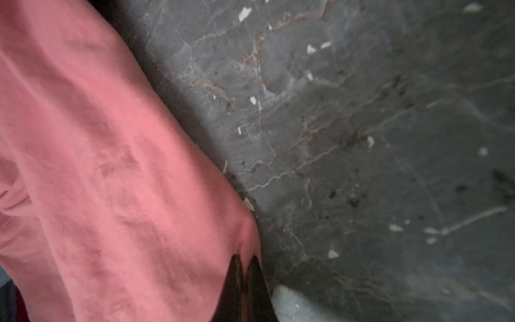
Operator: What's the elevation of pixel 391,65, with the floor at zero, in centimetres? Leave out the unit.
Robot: 0
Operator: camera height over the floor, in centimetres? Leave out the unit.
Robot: 9
